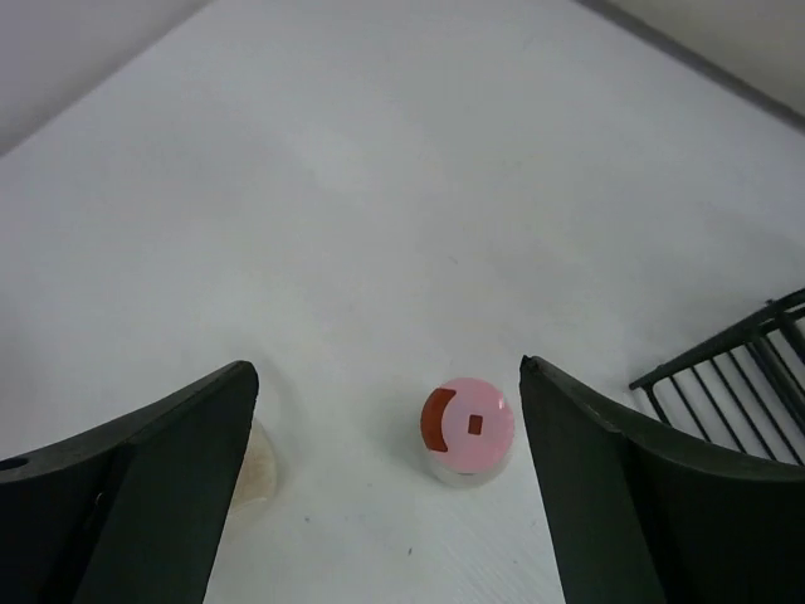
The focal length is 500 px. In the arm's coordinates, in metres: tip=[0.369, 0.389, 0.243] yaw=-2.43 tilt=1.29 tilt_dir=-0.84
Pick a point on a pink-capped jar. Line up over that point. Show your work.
Pink-capped jar: pixel (468, 418)
Going straight down, the gripper lands at: (416, 431)
Gap right in the picture ≈ 0.026 m
Gap up in the picture ≈ 0.004 m
Picture right, in the arm's axes = (cos(yaw), sin(yaw)) = (cos(-2.43), sin(-2.43)) = (-0.757, -0.653)
Picture up, in the arm's axes = (-sin(yaw), cos(yaw)) = (0.653, -0.757)
Move = gap right × picture right + gap up × picture up = 0.026 × (-0.757, -0.653) + 0.004 × (0.653, -0.757) = (-0.017, -0.020) m
Goal = tip + move = (0.369, 0.389) + (-0.017, -0.020) = (0.352, 0.369) m
Length of the move = √((-0.017)² + (-0.020)²) = 0.026 m
Lined up already (within 0.02 m)? 0.026 ≥ 0.02, so no
